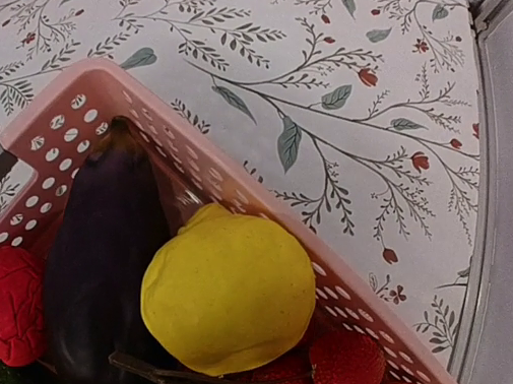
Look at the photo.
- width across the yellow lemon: 2.4 inches
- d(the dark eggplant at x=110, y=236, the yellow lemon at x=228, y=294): 2.6 inches
